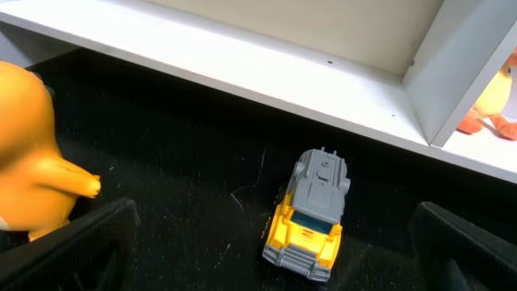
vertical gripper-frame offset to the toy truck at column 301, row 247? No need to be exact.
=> On the wrist cam picture, the toy truck is away from where the fingers aim, vertically, by 11 centimetres down.
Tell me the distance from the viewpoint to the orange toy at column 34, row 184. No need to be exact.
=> In this image, the depth of the orange toy at column 34, row 184 is roughly 19 centimetres.
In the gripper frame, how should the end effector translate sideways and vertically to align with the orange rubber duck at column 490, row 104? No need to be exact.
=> To line the gripper up with the orange rubber duck at column 490, row 104 in its own frame, it should move 25 centimetres to the right and 4 centimetres down.
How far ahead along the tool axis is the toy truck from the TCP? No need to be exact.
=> Measured along the approach axis, the fingertips are short of the toy truck by 9 centimetres.
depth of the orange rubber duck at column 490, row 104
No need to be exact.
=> The orange rubber duck at column 490, row 104 is at a depth of 32 centimetres.
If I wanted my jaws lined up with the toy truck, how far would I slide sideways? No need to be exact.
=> The lateral move that lines the hand up with the toy truck is 3 centimetres to the right.
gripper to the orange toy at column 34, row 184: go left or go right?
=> Relative to my fingers, the orange toy at column 34, row 184 is on my left.
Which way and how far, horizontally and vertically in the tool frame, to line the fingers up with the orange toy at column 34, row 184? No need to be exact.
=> Aligning the claw with the orange toy at column 34, row 184 in the gripper's own frame takes 15 centimetres to the left and 4 centimetres down.
